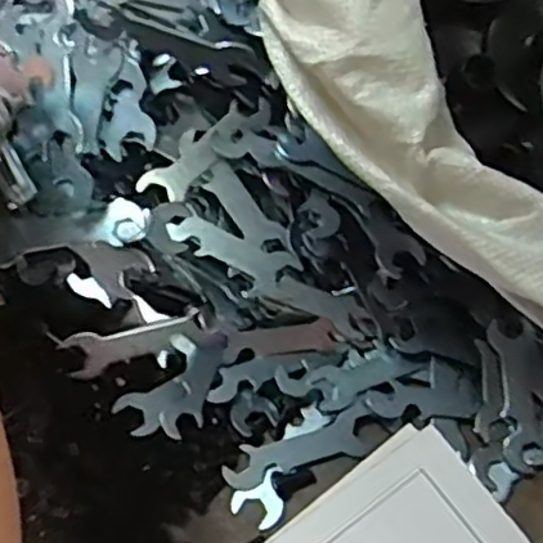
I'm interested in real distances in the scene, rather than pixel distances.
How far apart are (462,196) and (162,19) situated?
19.8 cm

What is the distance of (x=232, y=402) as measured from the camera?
1.585 feet

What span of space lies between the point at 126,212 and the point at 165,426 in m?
0.123

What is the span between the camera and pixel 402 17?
34.9 centimetres

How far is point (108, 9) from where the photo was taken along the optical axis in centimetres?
41.4

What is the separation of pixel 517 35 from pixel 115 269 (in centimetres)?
26.7

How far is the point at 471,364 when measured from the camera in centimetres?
49.9

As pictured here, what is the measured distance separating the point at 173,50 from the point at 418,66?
0.150m

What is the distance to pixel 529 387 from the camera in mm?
486

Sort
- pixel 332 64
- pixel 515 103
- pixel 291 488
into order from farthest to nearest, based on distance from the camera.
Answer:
pixel 291 488 → pixel 515 103 → pixel 332 64

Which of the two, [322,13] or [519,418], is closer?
[322,13]

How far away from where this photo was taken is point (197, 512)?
1.529 ft

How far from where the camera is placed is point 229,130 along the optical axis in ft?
1.556

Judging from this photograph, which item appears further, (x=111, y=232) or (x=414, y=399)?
(x=414, y=399)

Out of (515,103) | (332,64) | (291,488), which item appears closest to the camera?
(332,64)

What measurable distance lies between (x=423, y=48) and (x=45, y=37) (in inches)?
8.45

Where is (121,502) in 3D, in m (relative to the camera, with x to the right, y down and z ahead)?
(-0.083, 0.129, 0.450)

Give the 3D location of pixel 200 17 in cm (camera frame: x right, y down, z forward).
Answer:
(-4.0, -14.4, 44.4)

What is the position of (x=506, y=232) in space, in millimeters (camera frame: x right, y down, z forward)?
(110, -19, 361)

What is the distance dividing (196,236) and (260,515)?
0.169 meters

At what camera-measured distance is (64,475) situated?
44.7 cm

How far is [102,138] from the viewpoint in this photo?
1.432 ft
